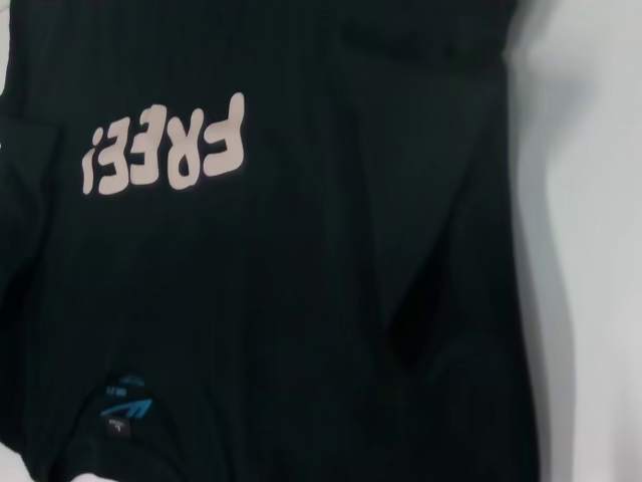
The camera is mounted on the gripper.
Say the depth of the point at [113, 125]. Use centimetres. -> 44.4
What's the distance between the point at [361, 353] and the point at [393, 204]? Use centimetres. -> 7.0
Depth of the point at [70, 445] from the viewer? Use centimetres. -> 40.6
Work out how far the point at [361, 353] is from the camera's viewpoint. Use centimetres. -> 27.5
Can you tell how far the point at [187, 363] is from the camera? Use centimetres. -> 34.8
